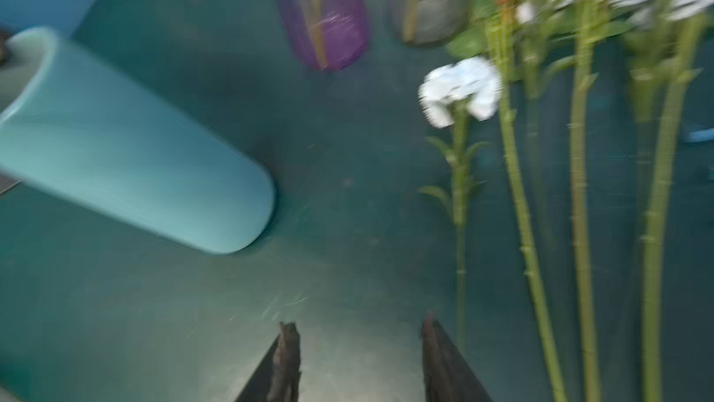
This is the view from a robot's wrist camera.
**Question:** Which side would I find the pale teal cylindrical vase near (104, 140) on relative to my fingers, left or right? Answer in JSON.
**Answer:** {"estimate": "left"}

**Question:** Determine the vertical component, in the gripper camera image, of the pale teal cylindrical vase near (104, 140)'s offset from the gripper's pointing line. Measure in centimeters. Answer in JSON. Use signs: + is down.
**Answer:** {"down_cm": -2.7}

**Question:** Compute the distance along the gripper's forward axis from the finger tips to the pale teal cylindrical vase near (104, 140). Measure in centimeters. Answer in JSON.
**Answer:** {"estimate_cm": 10.3}

